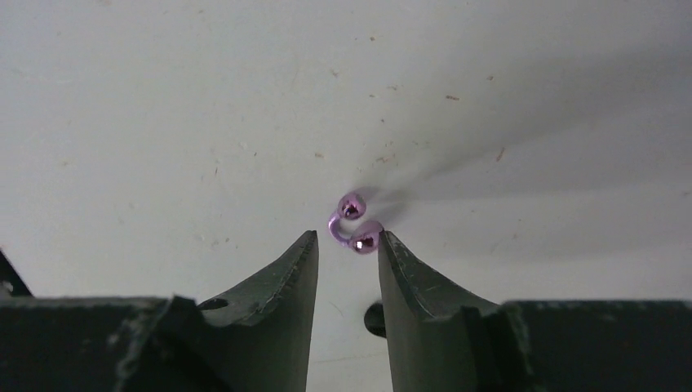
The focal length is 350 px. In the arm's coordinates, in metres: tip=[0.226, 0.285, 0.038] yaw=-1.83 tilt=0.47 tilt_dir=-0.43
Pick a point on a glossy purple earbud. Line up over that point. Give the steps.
Glossy purple earbud: pixel (364, 241)
Going straight down, the gripper lands at: (344, 215)
Gap right in the image ≈ 0.010 m
Gap up in the image ≈ -0.016 m
Image right, in the arm's axes = (cos(yaw), sin(yaw)) = (cos(-1.83), sin(-1.83)) = (-0.256, -0.967)
Image up, in the arm's axes = (-sin(yaw), cos(yaw)) = (0.967, -0.256)
Move = gap right × image right + gap up × image up = 0.010 × (-0.256, -0.967) + (-0.016) × (0.967, -0.256) = (-0.018, -0.006) m
New position = tip + move = (0.226, 0.285) + (-0.018, -0.006) = (0.208, 0.279) m
Distance to move = √((-0.018)² + (-0.006)²) = 0.019 m
Lined up to begin with (within 0.02 m)? 0.019 < 0.02, so yes
